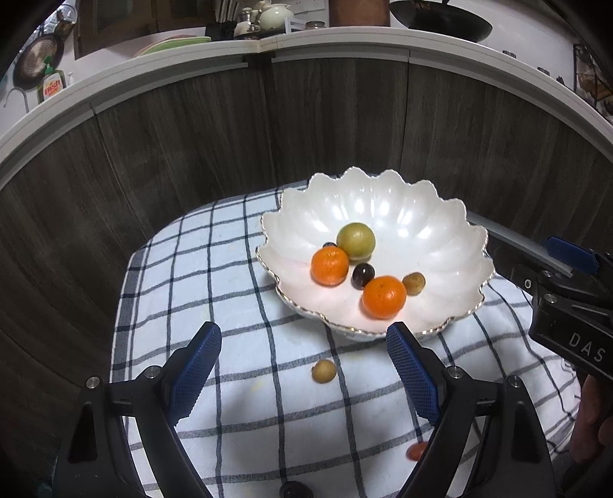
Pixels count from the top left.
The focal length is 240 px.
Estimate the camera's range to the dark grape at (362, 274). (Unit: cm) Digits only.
26.0
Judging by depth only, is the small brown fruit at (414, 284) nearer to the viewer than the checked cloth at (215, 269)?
Yes
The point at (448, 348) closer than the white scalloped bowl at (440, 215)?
Yes
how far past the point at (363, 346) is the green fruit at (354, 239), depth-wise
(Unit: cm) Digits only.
4.4
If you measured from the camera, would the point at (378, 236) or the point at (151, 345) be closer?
point at (151, 345)
